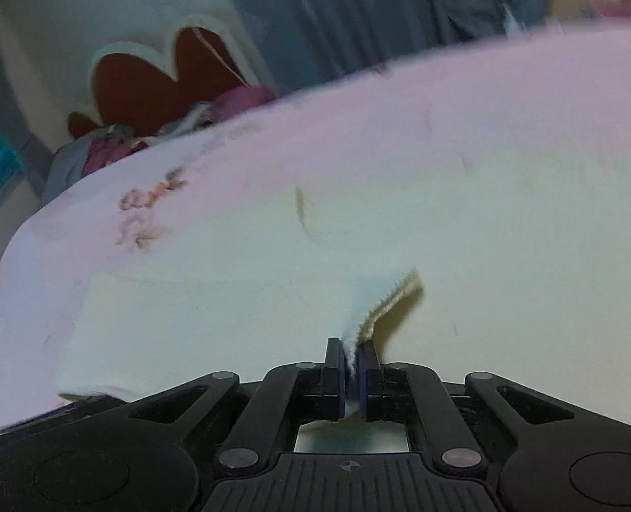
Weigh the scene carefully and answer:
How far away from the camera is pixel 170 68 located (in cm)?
155.3

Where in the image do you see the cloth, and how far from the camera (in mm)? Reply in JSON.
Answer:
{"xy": [401, 236], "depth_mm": 225}

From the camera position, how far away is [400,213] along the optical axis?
0.240 metres

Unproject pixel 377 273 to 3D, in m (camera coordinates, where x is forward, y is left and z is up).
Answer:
(0.209, -0.034, -0.010)

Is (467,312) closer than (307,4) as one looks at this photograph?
Yes

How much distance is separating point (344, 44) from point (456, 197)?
52.47 inches

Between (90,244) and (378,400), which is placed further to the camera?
(90,244)

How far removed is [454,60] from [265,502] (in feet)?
1.416

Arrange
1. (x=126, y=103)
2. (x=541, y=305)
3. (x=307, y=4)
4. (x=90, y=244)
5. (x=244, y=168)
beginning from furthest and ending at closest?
1. (x=126, y=103)
2. (x=307, y=4)
3. (x=90, y=244)
4. (x=244, y=168)
5. (x=541, y=305)

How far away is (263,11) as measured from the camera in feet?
4.174

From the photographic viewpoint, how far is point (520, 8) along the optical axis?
985 millimetres

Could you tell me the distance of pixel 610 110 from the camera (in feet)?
0.687

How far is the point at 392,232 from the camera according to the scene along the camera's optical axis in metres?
0.232

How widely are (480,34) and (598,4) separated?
0.520 meters

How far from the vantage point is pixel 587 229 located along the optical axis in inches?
6.49

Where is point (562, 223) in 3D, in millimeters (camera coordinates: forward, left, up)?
(175, -134, 18)

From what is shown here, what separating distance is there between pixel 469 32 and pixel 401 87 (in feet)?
3.517

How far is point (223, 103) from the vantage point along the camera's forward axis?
154.1cm
